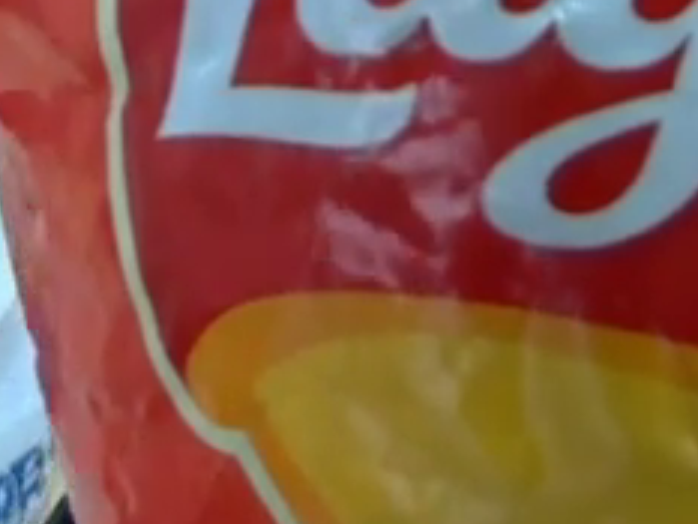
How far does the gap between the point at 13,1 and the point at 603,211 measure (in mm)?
36

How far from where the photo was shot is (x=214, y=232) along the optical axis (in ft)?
0.187

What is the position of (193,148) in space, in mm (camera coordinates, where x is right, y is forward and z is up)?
(-9, 56, 6)

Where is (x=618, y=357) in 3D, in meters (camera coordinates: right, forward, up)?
(0.015, 0.053, -0.005)

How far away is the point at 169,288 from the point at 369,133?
15 millimetres

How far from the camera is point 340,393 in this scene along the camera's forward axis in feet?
0.185

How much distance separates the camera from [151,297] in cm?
6.0

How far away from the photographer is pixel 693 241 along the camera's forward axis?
0.168 ft

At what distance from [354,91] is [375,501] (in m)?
0.023

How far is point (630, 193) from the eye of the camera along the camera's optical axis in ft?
0.168

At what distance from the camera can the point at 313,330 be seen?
56 mm

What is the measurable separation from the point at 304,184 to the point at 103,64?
1.4 cm

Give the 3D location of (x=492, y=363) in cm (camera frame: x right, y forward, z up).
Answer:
(0.8, 5.4, -0.6)

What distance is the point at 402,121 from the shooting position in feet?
0.173

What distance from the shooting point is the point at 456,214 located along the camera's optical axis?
5.3cm

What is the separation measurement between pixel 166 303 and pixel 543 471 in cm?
2.4

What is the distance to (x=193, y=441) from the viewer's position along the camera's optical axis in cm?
6.0
